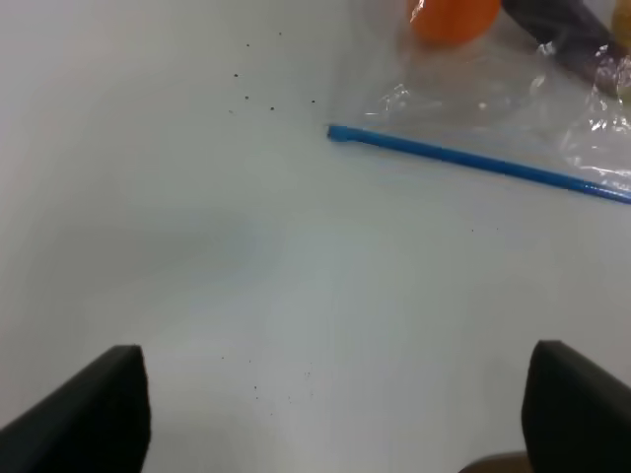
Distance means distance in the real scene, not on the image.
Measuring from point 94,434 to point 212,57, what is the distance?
441 millimetres

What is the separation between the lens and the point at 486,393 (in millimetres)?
357

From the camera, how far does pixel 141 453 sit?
4.74 inches

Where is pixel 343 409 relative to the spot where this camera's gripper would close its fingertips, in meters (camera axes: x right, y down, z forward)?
(0.010, 0.069, 0.226)

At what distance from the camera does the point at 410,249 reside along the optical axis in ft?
1.327

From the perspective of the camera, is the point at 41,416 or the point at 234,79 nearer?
the point at 41,416

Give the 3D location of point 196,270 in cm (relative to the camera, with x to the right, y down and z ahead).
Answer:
(-8.1, 2.0, 39.1)

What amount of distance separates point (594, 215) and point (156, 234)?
0.304 metres

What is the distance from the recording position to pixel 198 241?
0.402 metres

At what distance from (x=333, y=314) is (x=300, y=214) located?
0.079m

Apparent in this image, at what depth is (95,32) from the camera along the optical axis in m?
0.509

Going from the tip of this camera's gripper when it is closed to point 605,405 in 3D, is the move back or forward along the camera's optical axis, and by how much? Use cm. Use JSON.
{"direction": "back", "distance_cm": 3.0}

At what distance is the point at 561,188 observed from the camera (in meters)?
0.436

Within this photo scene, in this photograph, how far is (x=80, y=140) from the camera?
0.444 metres

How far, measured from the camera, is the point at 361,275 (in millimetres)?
393

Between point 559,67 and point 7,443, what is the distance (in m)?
0.511

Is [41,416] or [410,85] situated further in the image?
[410,85]

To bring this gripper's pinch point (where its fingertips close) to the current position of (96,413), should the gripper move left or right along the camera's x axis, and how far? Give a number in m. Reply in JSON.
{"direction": "left", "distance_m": 0.040}

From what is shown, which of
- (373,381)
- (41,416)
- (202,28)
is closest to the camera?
(41,416)

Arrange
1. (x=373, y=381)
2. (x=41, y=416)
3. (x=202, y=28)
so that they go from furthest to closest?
(x=202, y=28) > (x=373, y=381) > (x=41, y=416)

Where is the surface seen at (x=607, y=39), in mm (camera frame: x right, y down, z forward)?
(245, -171, 516)

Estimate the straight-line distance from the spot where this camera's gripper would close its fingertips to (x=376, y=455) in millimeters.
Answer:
233

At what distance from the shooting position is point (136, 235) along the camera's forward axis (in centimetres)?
40.3

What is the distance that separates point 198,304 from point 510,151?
0.256 m

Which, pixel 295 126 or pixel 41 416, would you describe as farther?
pixel 295 126

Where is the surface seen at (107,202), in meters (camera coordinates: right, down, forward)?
(-0.147, -0.026, 0.416)
